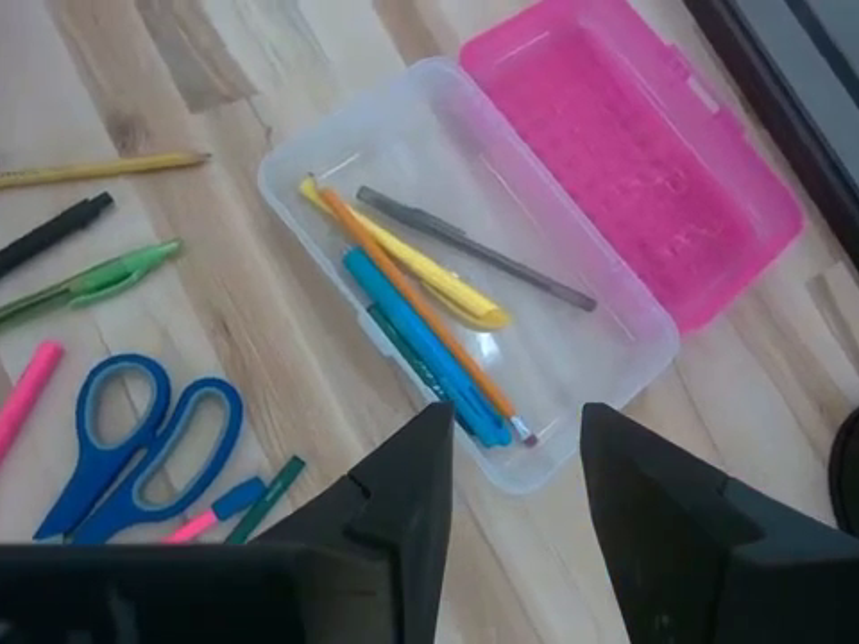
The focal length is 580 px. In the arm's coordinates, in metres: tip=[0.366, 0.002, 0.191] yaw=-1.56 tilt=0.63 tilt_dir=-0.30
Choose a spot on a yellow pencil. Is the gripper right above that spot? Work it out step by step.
Yellow pencil: pixel (59, 174)
Going straight down, the gripper lands at: (398, 453)
Error right in the image ~ -0.180 m
Error up in the image ~ 0.139 m
Image right, in the arm's axes = (cos(yaw), sin(yaw)) = (cos(-1.56), sin(-1.56)) = (0.011, -1.000)
Image up, in the arm's axes = (-sin(yaw), cos(yaw)) = (1.000, 0.011)
Move = error right * image right + error up * image up = -0.180 * (0.011, -1.000) + 0.139 * (1.000, 0.011) = (0.137, 0.182) m
Goal = tip + move = (0.366, 0.002) + (0.137, 0.182) = (0.503, 0.184) m
Distance to move = sqrt(0.137**2 + 0.182**2) = 0.228 m
Lined up (within 0.02 m)? 0.228 >= 0.02, so no
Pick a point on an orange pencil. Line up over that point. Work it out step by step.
Orange pencil: pixel (442, 331)
Going straight down, the gripper lands at: (398, 453)
Error right in the image ~ 0.022 m
Error up in the image ~ 0.064 m
Image right, in the arm's axes = (cos(yaw), sin(yaw)) = (cos(-1.56), sin(-1.56)) = (0.011, -1.000)
Image up, in the arm's axes = (-sin(yaw), cos(yaw)) = (1.000, 0.011)
Move = error right * image right + error up * image up = 0.022 * (0.011, -1.000) + 0.064 * (1.000, 0.011) = (0.064, -0.021) m
Goal = tip + move = (0.366, 0.002) + (0.064, -0.021) = (0.430, -0.019) m
Distance to move = sqrt(0.064**2 + (-0.021)**2) = 0.067 m
Lined up to begin with (within 0.02 m)? 0.067 >= 0.02, so no
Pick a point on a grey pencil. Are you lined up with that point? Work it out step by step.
Grey pencil: pixel (471, 249)
Going straight down, the gripper lands at: (398, 453)
Error right in the image ~ 0.039 m
Error up in the image ~ 0.116 m
Image right, in the arm's axes = (cos(yaw), sin(yaw)) = (cos(-1.56), sin(-1.56)) = (0.011, -1.000)
Image up, in the arm's axes = (-sin(yaw), cos(yaw)) = (1.000, 0.011)
Move = error right * image right + error up * image up = 0.039 * (0.011, -1.000) + 0.116 * (1.000, 0.011) = (0.116, -0.038) m
Goal = tip + move = (0.366, 0.002) + (0.116, -0.038) = (0.482, -0.036) m
Distance to move = sqrt(0.116**2 + (-0.038)**2) = 0.122 m
Lined up (within 0.02 m)? 0.122 >= 0.02, so no
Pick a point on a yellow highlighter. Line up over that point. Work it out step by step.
Yellow highlighter: pixel (448, 287)
Going straight down, the gripper lands at: (398, 453)
Error right in the image ~ 0.024 m
Error up in the image ~ 0.089 m
Image right, in the arm's axes = (cos(yaw), sin(yaw)) = (cos(-1.56), sin(-1.56)) = (0.011, -1.000)
Image up, in the arm's axes = (-sin(yaw), cos(yaw)) = (1.000, 0.011)
Move = error right * image right + error up * image up = 0.024 * (0.011, -1.000) + 0.089 * (1.000, 0.011) = (0.089, -0.023) m
Goal = tip + move = (0.366, 0.002) + (0.089, -0.023) = (0.455, -0.021) m
Distance to move = sqrt(0.089**2 + (-0.023)**2) = 0.092 m
Lined up to begin with (within 0.02 m)? 0.092 >= 0.02, so no
